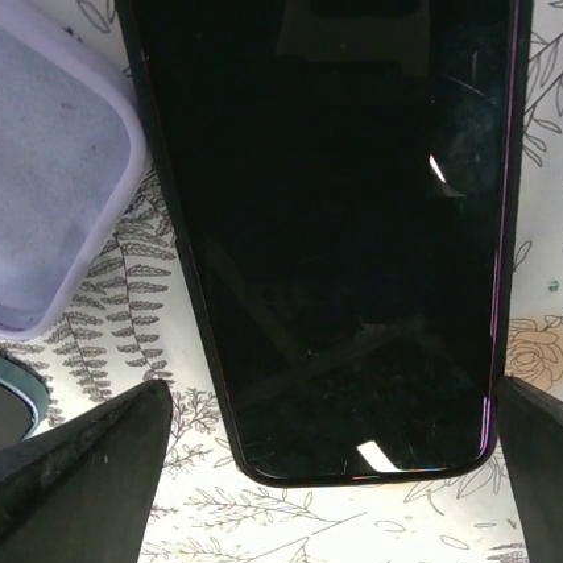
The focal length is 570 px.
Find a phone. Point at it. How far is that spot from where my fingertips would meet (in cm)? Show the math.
Where the fingertips would meet: at (331, 393), depth: about 14.9 cm
Phone: at (327, 106), depth: about 11.5 cm
Forward = object depth - fingertip depth = 11.5 - 14.9 = -3.4 cm
Right of the fingertips: about -0.1 cm
Down from the fingertips: about -6.2 cm
Total distance = sqrt(forward^2 + right^2 + down^2) = sqrt((-3.4)^2 + (-0.1)^2 + (-6.2)^2) = 7.1 cm
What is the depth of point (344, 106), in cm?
11.5
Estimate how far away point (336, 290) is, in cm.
13.7
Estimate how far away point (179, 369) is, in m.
0.163
